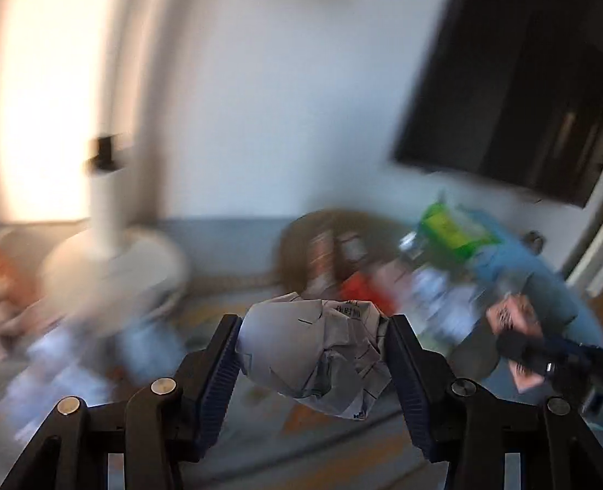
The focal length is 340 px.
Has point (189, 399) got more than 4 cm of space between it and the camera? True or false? True
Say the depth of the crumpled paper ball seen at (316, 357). About 10.5 cm
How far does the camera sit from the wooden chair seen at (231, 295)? I don't see a wooden chair.
